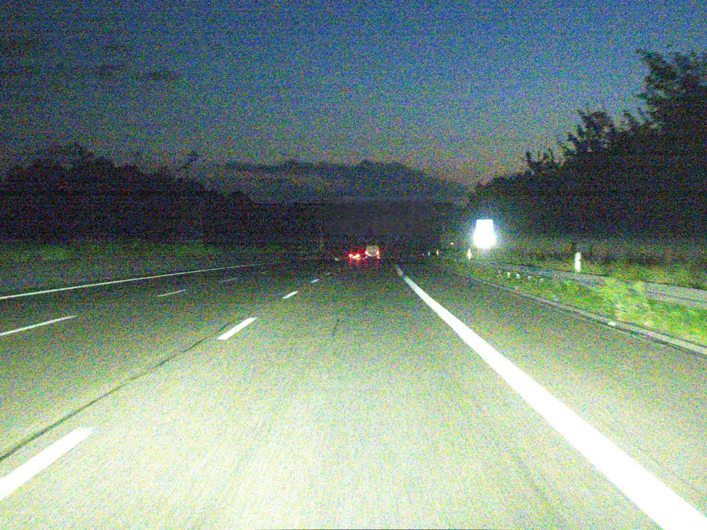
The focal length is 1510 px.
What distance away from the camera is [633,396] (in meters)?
15.2

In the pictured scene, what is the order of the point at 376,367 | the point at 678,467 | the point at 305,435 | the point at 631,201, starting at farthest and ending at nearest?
the point at 631,201 > the point at 376,367 > the point at 305,435 > the point at 678,467

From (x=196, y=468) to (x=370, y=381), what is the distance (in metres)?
6.59

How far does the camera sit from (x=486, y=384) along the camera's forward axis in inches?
639

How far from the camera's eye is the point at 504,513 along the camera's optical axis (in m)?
8.54

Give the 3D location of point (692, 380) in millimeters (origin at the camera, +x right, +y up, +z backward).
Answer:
(3833, -1292, -17077)

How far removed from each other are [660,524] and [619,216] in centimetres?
4282

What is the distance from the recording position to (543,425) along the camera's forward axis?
12.5 m

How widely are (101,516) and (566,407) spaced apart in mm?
6680

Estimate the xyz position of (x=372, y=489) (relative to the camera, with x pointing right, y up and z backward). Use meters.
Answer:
(0.12, -1.39, -9.42)

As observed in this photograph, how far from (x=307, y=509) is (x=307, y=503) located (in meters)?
0.30

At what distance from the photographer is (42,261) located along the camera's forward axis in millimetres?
47746

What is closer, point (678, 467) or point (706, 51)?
point (678, 467)

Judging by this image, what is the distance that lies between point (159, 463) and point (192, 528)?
2.33 meters

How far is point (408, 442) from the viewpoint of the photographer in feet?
37.9

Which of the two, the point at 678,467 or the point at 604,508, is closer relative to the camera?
the point at 604,508

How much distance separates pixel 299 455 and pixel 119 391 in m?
4.83

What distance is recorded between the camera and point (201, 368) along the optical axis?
17561 mm

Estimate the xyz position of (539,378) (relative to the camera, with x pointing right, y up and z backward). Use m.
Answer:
(2.08, -1.27, -16.96)

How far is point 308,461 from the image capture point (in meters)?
10.5

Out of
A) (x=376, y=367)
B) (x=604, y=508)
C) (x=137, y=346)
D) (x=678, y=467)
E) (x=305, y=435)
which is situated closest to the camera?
(x=604, y=508)

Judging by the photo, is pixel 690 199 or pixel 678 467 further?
pixel 690 199

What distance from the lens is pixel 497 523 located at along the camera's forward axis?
26.9 ft
